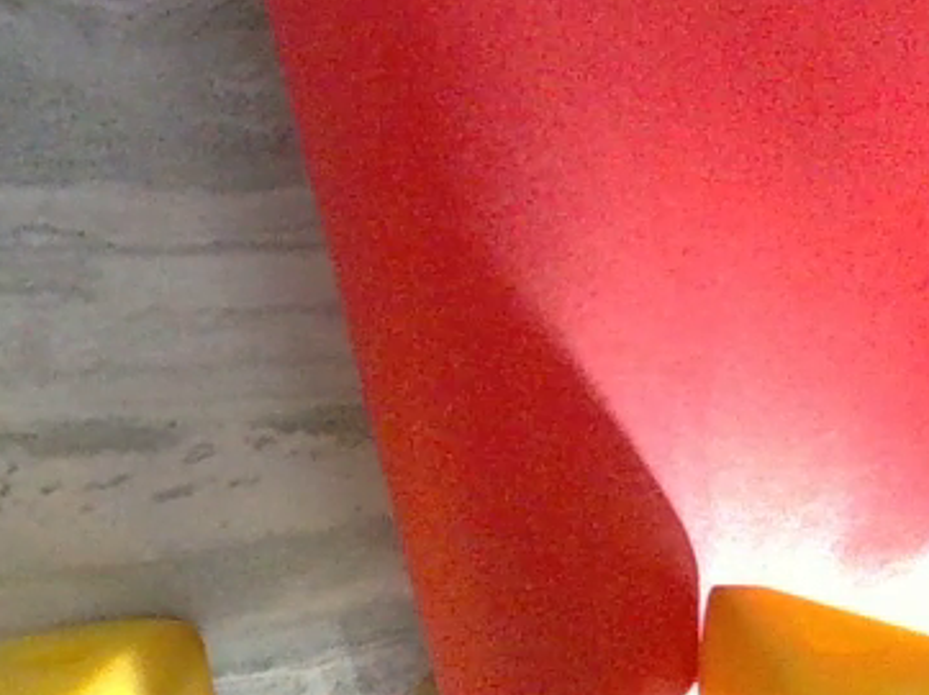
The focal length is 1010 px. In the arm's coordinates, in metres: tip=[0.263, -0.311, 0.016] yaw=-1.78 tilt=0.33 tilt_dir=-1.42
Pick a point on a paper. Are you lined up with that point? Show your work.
Paper: pixel (712, 114)
Where the gripper would land: (427, 642)
Error right in the picture ≈ 0.025 m
Error up in the picture ≈ 0.048 m
Picture right, in the arm's axes = (cos(yaw), sin(yaw)) = (cos(-1.78), sin(-1.78)) = (-0.208, -0.978)
Picture up, in the arm's axes = (-sin(yaw), cos(yaw)) = (0.978, -0.208)
Move = error right × picture right + error up × picture up = 0.025 × (-0.208, -0.978) + 0.048 × (0.978, -0.208) = (0.042, -0.034) m
New position = tip + move = (0.263, -0.311) + (0.042, -0.034) = (0.305, -0.345) m
Length of the move = √(0.042² + (-0.034)²) = 0.054 m
Lined up (within 0.02 m)? 0.054 ≥ 0.02, so no
